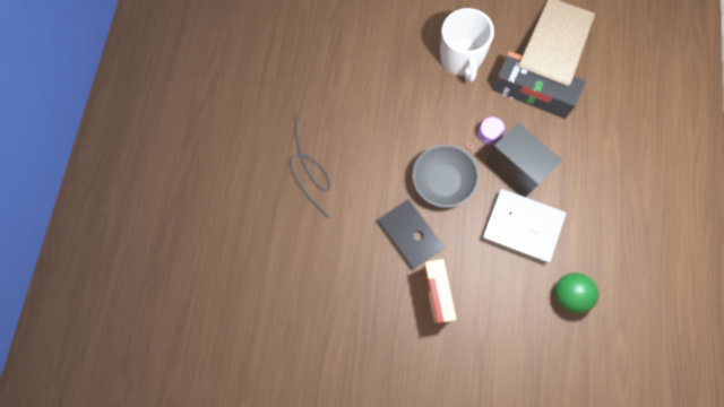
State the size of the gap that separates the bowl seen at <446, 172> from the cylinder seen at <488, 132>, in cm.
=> 4.3 centimeters
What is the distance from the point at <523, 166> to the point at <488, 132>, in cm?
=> 10.3 centimeters
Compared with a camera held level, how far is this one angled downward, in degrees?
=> 75 degrees
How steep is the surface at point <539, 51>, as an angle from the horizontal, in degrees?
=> 18 degrees
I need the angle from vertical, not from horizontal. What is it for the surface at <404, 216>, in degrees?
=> 90 degrees
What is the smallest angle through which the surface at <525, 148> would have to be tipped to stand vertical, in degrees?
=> 90 degrees
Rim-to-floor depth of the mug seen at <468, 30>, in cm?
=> 7.7 centimeters
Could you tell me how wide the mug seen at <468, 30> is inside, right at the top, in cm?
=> 7.8 centimeters
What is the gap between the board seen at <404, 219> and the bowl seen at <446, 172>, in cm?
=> 2.3 centimeters
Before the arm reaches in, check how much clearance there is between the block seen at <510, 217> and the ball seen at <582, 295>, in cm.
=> 2.9 centimeters
